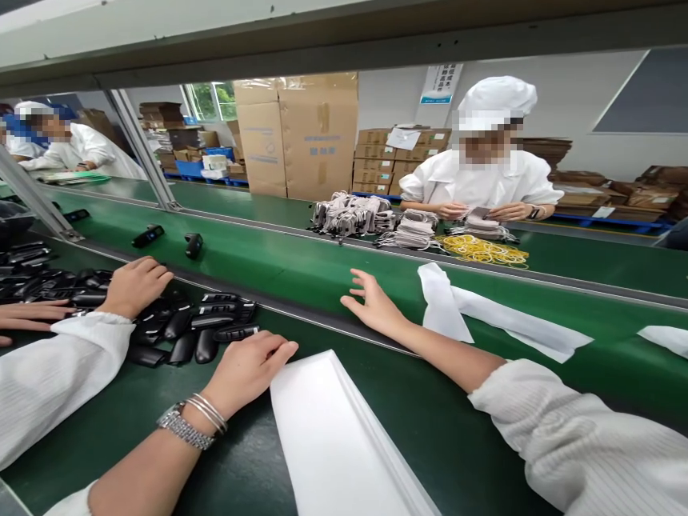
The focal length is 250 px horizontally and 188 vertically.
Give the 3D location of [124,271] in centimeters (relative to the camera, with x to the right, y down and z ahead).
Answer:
(-37.1, 3.0, 38.8)

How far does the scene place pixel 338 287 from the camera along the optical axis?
52.3 centimetres

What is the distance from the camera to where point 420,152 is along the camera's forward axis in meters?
2.986

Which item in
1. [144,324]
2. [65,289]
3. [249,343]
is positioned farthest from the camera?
[65,289]

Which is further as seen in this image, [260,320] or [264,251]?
[264,251]

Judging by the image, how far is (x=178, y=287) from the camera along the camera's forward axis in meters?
0.472

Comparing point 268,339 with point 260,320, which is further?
point 260,320

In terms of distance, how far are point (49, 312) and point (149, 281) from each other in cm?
17.7

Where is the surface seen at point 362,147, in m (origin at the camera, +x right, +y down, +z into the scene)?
(0.186, -1.618, 2.954)

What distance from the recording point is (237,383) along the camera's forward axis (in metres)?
0.253

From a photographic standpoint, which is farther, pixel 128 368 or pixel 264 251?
pixel 264 251

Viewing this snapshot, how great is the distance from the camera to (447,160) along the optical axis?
98.4 centimetres

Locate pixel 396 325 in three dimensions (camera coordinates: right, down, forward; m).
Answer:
(0.074, 0.128, 0.363)

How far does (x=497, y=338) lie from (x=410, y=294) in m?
0.185

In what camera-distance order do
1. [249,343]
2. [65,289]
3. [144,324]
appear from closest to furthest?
1. [249,343]
2. [144,324]
3. [65,289]

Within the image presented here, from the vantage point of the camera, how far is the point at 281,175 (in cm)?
112.6

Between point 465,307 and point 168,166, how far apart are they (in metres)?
5.668

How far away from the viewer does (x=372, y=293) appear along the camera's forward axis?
40.8 cm

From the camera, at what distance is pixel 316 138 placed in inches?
44.34

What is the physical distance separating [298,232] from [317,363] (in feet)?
1.754

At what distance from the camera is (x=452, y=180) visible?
1.021 m

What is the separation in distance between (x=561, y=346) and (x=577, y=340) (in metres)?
0.025

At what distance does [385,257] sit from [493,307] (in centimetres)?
28.1
